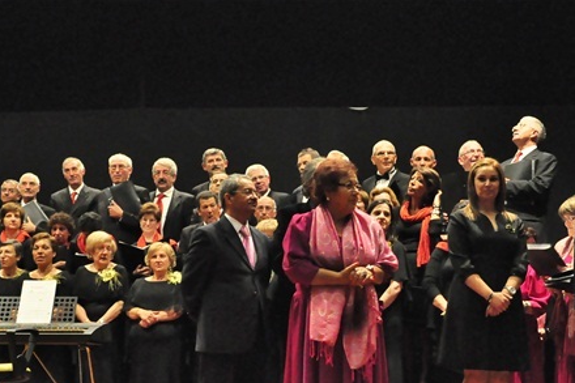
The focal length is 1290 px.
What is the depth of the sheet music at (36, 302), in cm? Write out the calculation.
Edges: (36, 279), (36, 324)
Actual span ≈ 23.3 cm
Span in the image = 324 - 279 = 45 px
Depth = focal length · actual span / span in the image = 1290 · 23.3 / 45 = 667.9 cm
